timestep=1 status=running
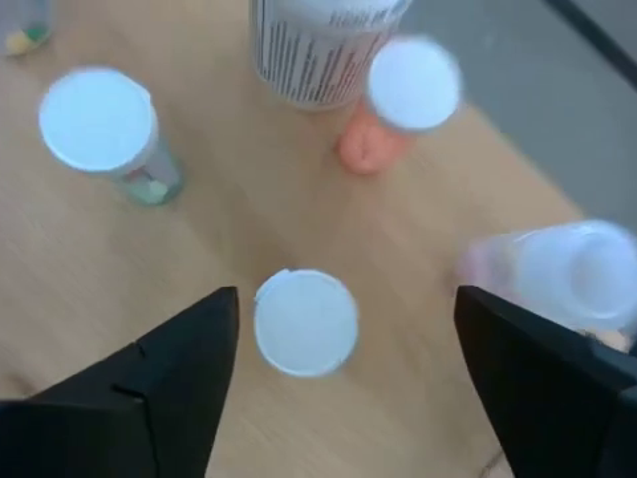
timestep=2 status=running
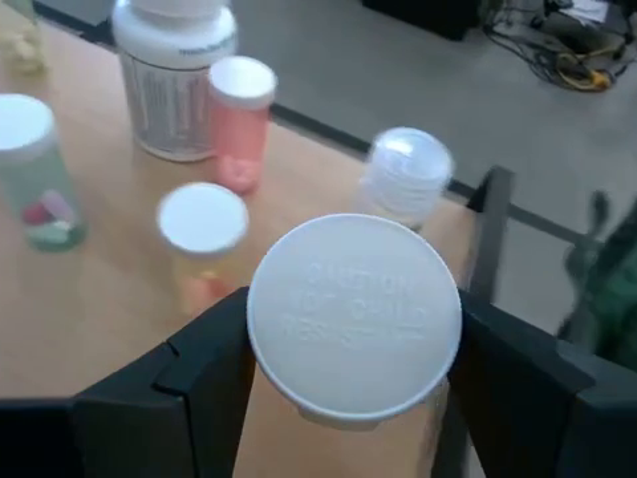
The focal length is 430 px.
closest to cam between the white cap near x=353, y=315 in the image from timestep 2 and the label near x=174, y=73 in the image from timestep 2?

the white cap

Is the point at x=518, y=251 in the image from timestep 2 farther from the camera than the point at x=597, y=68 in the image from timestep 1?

yes

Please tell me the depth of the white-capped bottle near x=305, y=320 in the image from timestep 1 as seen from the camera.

approximately 109 millimeters

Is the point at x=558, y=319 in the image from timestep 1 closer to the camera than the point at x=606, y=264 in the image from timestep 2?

yes

